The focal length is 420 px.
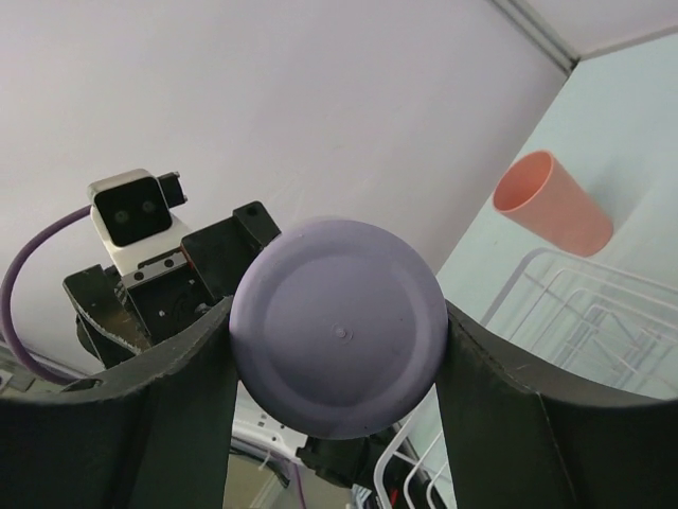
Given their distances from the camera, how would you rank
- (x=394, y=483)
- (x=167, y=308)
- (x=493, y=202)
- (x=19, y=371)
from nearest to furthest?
1. (x=167, y=308)
2. (x=493, y=202)
3. (x=394, y=483)
4. (x=19, y=371)

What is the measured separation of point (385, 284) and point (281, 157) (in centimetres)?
68.7

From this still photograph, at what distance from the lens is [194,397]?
92 millimetres

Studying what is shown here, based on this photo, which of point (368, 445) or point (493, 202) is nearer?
point (493, 202)

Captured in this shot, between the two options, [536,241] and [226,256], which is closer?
[226,256]

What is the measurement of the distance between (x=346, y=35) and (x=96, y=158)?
0.484 meters

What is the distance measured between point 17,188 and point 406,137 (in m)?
0.686

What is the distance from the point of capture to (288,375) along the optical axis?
0.111 meters

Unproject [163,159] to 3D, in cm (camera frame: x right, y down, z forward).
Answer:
(-31.5, -17.1, 72.1)

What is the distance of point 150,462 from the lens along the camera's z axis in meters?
0.072

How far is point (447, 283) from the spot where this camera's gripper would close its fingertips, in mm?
627

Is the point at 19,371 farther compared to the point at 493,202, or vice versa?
the point at 19,371

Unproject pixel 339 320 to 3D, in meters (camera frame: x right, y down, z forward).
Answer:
(-0.001, 0.017, 0.111)

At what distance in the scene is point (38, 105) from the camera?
2.179 ft

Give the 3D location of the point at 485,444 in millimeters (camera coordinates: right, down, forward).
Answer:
(30, 39, 86)

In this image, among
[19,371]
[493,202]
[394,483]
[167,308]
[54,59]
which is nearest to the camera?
[167,308]

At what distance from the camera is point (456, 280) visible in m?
0.729

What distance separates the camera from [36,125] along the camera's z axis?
670 mm

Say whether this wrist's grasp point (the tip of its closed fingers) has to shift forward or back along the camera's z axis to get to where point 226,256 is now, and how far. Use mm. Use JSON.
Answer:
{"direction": "forward", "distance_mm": 120}

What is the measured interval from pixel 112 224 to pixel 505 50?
31.28 inches

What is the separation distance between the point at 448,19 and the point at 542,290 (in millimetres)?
534

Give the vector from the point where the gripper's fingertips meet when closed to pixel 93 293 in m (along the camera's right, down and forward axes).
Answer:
(-0.143, 0.004, 0.087)

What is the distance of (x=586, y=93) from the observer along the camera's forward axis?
0.690 meters

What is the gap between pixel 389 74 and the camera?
76.2 cm

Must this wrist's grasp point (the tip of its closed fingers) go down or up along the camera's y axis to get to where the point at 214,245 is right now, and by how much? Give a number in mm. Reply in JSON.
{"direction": "up", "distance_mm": 25}

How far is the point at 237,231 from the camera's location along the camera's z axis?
0.929 ft

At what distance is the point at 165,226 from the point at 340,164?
0.531 m
